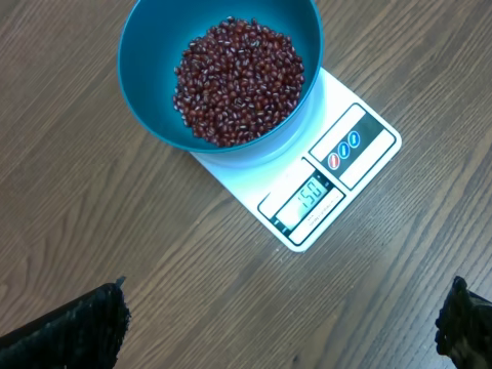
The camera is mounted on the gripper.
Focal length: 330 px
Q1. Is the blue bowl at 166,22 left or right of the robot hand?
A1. left

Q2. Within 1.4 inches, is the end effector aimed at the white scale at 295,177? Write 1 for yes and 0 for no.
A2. 0

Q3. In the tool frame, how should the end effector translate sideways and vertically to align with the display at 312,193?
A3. right 2.2 centimeters, down 7.6 centimeters

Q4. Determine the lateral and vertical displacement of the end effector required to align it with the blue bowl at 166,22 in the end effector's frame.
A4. left 11.2 centimeters, up 7.3 centimeters

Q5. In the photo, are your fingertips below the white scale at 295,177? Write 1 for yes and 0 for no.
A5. 1

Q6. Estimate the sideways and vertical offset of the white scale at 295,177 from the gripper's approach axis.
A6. right 0.6 centimeters, down 6.3 centimeters

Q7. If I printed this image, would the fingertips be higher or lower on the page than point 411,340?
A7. higher

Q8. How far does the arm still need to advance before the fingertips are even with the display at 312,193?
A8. 21.4 centimeters

